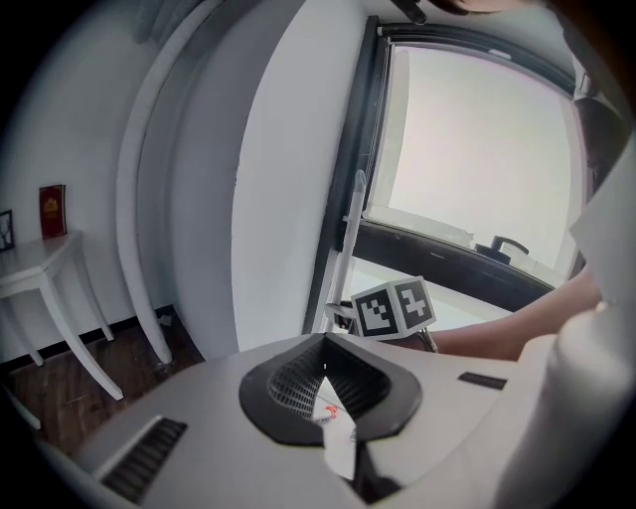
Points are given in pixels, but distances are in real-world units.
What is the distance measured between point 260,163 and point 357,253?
1.049 feet

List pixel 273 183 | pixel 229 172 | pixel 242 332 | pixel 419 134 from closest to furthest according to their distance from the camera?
pixel 229 172 < pixel 273 183 < pixel 242 332 < pixel 419 134

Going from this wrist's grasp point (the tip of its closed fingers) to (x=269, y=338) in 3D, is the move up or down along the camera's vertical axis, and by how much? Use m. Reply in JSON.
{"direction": "down", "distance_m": 0.150}

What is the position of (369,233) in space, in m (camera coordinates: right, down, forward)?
(0.129, -0.061, 0.384)

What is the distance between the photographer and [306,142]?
237mm

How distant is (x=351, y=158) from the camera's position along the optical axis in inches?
13.17

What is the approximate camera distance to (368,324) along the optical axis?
17.4cm

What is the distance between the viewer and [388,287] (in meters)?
0.164

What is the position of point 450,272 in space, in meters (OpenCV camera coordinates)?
(0.315, 0.041, 0.295)

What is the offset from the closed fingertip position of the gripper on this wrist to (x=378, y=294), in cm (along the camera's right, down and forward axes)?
(6.2, -0.7, 6.2)

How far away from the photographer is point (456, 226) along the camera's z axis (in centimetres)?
32.6

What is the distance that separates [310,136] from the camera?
0.239m

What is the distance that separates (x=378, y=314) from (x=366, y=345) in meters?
0.094

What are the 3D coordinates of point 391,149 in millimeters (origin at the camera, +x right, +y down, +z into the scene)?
(210, -318, 367)

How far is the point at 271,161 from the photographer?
19.4 centimetres

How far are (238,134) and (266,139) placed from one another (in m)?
0.039

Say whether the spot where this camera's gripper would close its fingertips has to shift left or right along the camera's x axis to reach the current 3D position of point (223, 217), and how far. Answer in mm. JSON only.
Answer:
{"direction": "left", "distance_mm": 144}

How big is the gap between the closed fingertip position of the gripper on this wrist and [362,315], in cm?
8.8

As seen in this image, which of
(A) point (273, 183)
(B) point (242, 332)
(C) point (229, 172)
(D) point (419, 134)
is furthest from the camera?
(D) point (419, 134)

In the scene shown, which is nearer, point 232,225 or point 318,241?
point 232,225

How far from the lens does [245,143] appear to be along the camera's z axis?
0.149 metres

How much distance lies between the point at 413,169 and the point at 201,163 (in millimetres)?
515

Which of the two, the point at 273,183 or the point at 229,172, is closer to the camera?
the point at 229,172

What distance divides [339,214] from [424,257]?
0.241 metres

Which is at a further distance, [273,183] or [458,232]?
[458,232]

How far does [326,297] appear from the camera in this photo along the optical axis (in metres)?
0.457

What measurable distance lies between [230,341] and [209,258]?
0.180 metres
